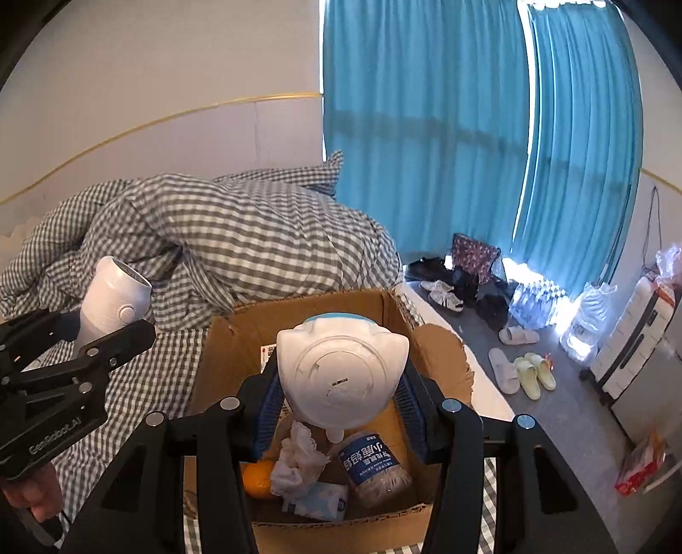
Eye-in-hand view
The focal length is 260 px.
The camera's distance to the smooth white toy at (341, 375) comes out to 9 centimeters.
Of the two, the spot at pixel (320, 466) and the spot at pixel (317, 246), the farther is the spot at pixel (317, 246).
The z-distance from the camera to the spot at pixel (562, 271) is 147 centimeters.
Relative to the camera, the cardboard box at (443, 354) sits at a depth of 25 centimeters.
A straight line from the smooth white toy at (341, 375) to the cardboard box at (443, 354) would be 19 centimeters long.
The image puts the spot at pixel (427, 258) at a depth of 183 centimeters.
